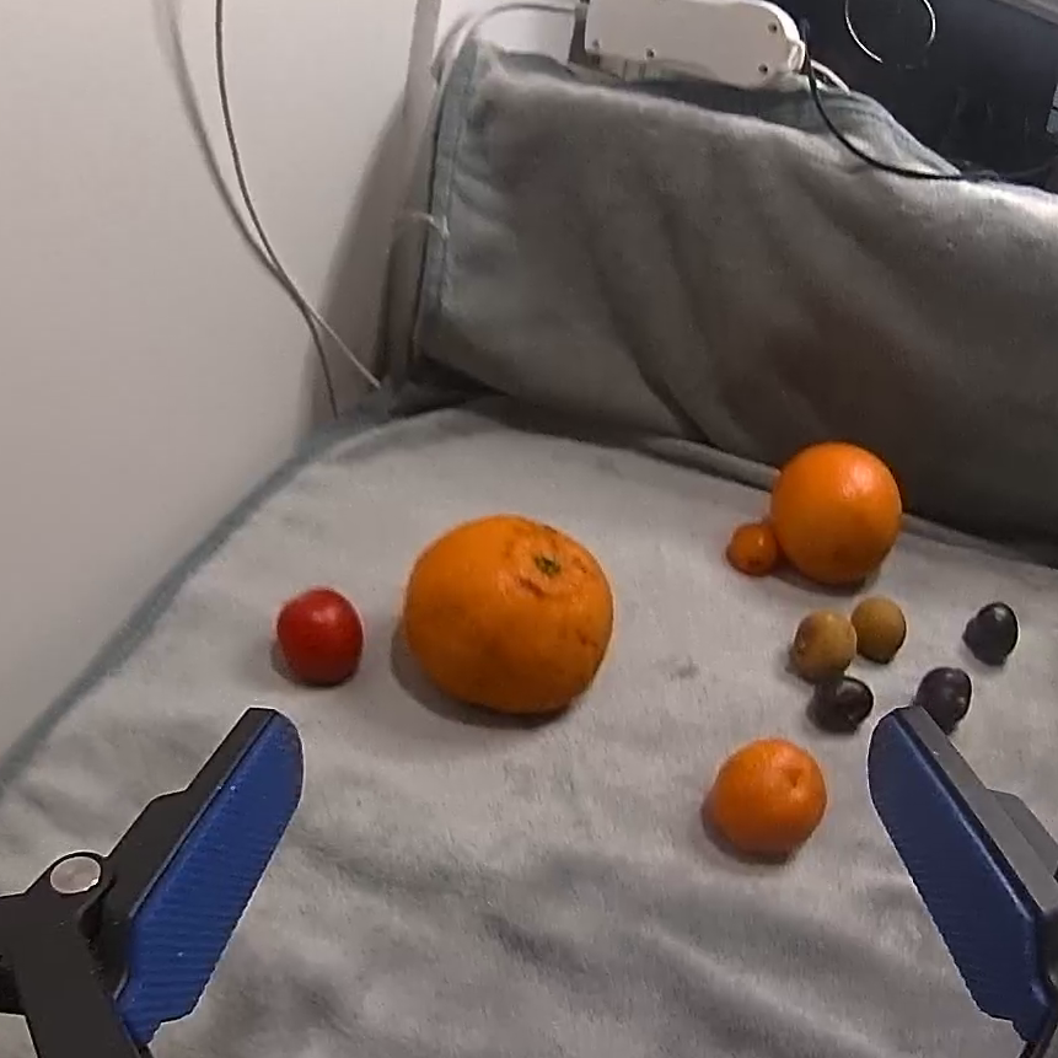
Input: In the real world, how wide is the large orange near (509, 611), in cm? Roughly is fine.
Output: About 7 centimetres.
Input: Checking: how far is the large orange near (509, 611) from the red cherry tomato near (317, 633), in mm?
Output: About 69 millimetres.
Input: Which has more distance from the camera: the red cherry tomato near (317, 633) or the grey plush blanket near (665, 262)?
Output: The grey plush blanket.
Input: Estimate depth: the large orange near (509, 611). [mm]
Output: About 237 millimetres.
